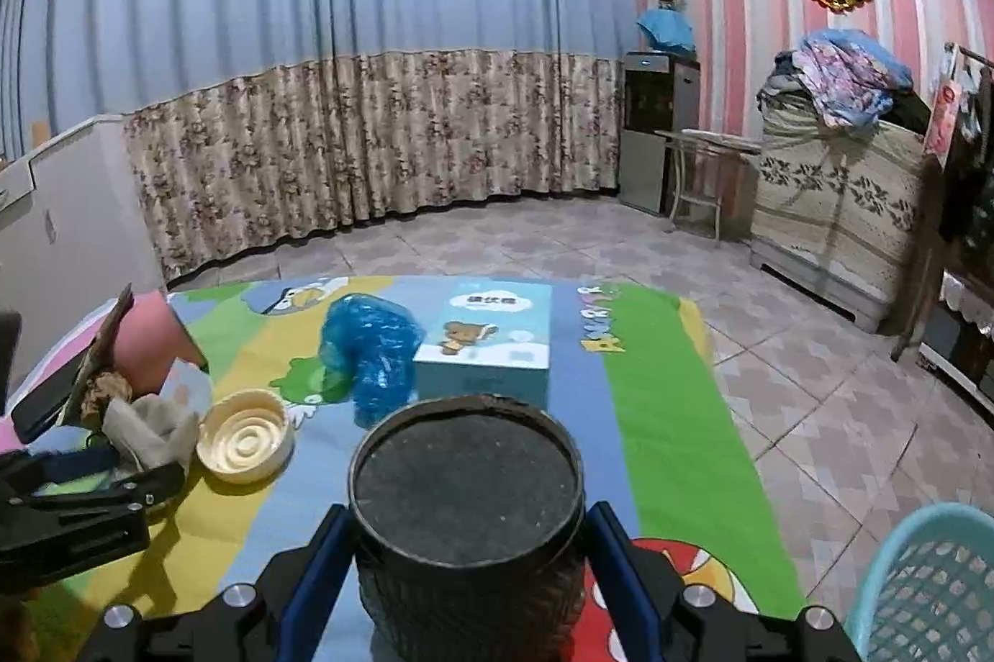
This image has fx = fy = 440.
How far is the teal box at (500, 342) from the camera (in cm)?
24.7
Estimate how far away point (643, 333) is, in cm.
32.8
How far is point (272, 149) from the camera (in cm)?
180.5
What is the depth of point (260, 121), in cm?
169.1
